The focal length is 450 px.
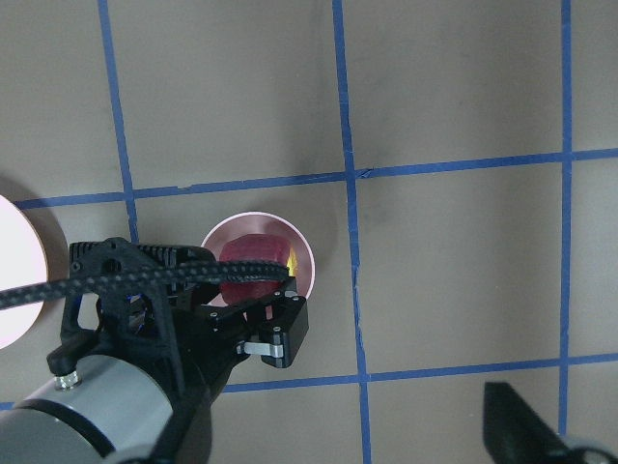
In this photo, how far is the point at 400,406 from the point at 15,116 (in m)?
0.537

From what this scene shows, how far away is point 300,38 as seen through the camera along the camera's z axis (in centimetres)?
46.3

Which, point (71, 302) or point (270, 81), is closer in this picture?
point (71, 302)

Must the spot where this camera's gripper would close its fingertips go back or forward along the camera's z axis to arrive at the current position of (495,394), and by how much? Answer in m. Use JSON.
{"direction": "back", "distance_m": 0.024}

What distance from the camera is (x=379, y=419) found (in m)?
0.533

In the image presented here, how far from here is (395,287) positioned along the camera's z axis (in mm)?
506

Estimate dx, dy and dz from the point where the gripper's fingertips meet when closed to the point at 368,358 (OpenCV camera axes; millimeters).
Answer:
(55, 87, 360)

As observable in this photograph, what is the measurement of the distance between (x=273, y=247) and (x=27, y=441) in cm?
27.9

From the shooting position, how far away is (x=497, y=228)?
0.495 m

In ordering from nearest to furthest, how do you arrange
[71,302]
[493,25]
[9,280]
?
[71,302]
[493,25]
[9,280]

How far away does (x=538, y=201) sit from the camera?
490mm

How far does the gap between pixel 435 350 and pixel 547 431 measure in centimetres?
42.2

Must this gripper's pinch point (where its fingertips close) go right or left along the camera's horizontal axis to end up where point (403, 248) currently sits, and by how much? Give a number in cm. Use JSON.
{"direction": "right", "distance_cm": 9.1}

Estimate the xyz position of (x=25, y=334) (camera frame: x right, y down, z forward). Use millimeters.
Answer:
(-328, 117, 515)

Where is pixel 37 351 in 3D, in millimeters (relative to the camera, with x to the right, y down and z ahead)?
(-317, 137, 518)

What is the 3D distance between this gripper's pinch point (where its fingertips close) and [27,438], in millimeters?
127

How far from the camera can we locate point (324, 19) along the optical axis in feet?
1.510

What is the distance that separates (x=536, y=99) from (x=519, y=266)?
181mm

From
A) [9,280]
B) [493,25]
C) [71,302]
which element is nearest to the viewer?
[71,302]

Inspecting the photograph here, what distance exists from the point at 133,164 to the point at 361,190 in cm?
24.8

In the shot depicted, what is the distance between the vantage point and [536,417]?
122 millimetres

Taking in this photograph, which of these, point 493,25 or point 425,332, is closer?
point 493,25

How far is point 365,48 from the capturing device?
465 mm

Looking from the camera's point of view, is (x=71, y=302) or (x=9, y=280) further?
(x=9, y=280)

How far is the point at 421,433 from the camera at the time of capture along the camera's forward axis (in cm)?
53.6

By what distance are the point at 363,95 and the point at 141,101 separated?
0.235m

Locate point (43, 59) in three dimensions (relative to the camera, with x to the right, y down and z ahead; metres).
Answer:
(-0.279, -0.182, 0.467)
